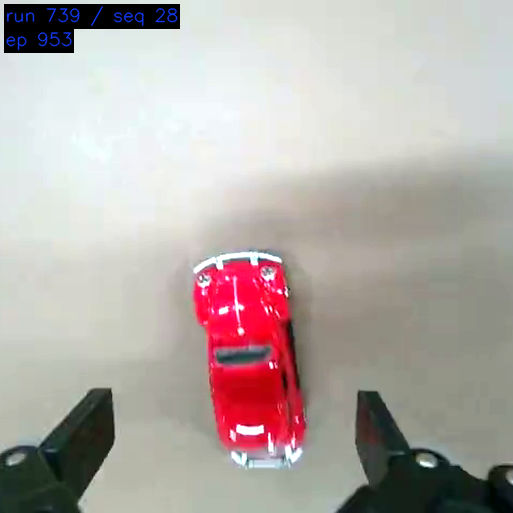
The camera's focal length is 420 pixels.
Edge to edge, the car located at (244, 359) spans 4.2 cm.
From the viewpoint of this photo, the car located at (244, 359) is 18.6 cm away.
